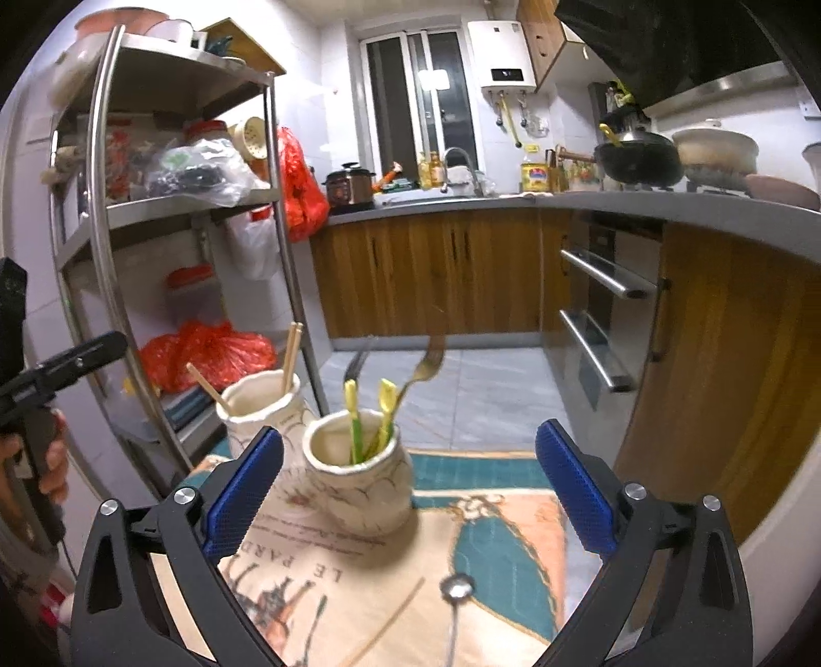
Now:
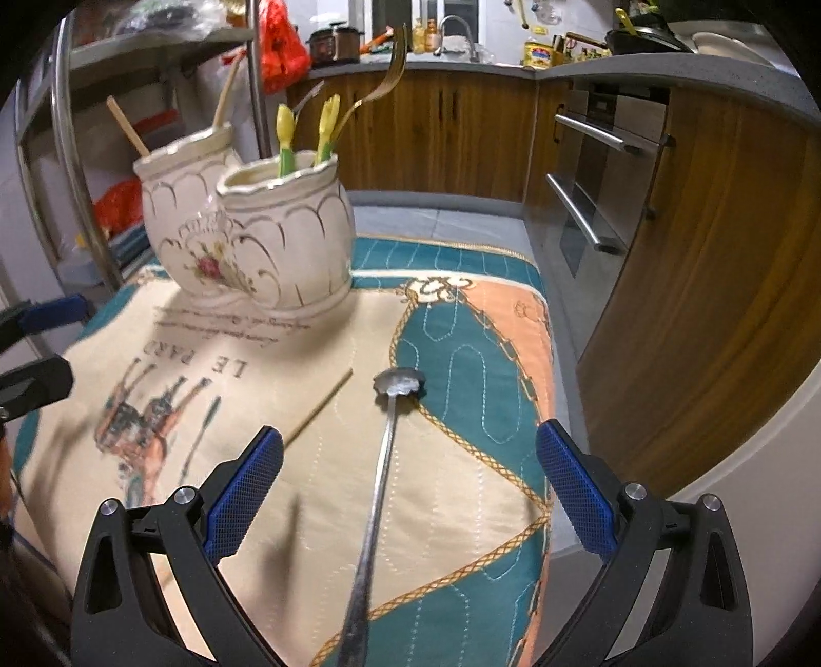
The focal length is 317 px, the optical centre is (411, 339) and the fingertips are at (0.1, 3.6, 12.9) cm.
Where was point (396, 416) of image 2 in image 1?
[457, 607]
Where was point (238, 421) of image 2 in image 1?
[345, 614]
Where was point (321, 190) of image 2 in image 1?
[392, 463]
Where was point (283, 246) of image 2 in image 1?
[368, 504]
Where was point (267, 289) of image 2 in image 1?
[354, 525]
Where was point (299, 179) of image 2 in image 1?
[379, 463]
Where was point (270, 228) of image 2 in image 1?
[358, 494]
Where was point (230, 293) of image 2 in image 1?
[313, 511]
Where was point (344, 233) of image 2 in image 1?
[408, 478]
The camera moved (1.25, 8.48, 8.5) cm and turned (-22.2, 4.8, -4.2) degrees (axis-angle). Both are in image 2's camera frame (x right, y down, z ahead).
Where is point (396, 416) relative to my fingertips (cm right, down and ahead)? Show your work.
In image 1: (457, 607)
Lens distortion: too large to triangulate
Depth by eye ≈ 15.5 cm
Right of the camera = (x - centre x) × depth / focal length = (396 - 411) × 15.5 / 317 = -0.7 cm
Down from the camera = (y - centre y) × depth / focal length = (416 - 339) × 15.5 / 317 = 3.8 cm
Offset = (right, down, depth) - fingertips = (-0.7, 3.8, 15.5) - (0.1, 3.6, 12.9) = (-0.8, 0.2, 2.6) cm
Between the fingers? no
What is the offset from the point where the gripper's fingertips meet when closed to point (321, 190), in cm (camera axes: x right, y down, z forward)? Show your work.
In image 1: (392, 463)
Lens distortion: too large to triangulate
Depth by eye ≈ 16.0 cm
Right of the camera ≈ -5.1 cm
Down from the camera ≈ -8.4 cm
Offset = (right, down, depth) - fingertips = (-5.1, -8.4, 16.0) - (0.1, 3.6, 12.9) = (-5.2, -12.0, 3.1) cm
Between the fingers? no
